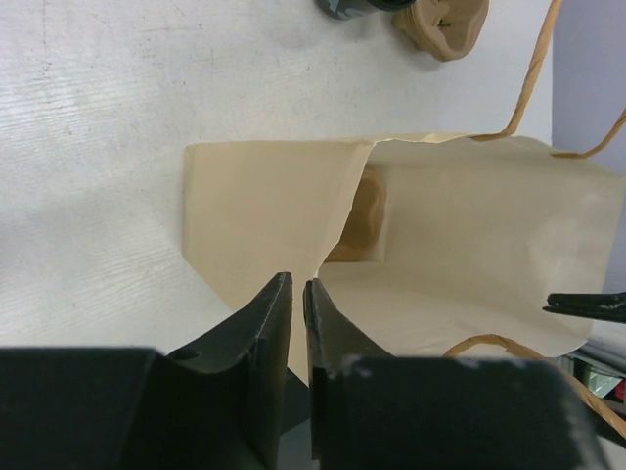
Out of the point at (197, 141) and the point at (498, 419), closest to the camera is the point at (498, 419).
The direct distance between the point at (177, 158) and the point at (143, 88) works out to 2.6 inches.
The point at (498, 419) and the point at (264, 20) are 16.7 inches apart.
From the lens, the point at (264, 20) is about 14.9 inches away.
